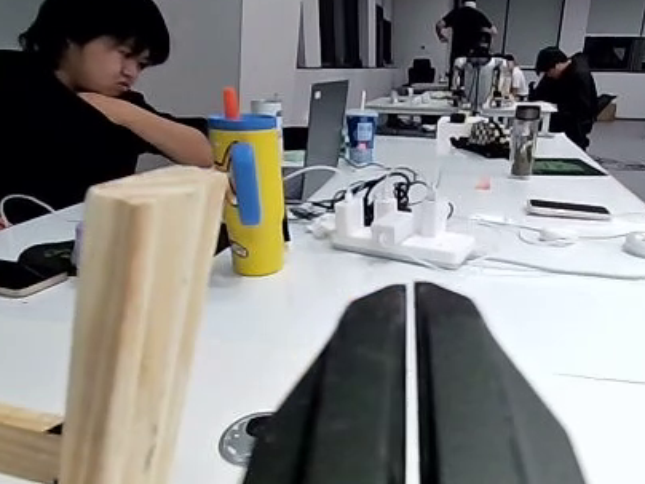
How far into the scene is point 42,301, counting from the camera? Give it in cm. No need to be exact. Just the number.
64
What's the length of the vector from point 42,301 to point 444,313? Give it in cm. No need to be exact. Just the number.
67
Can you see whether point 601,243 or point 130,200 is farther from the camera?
point 601,243
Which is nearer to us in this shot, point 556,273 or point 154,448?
point 154,448
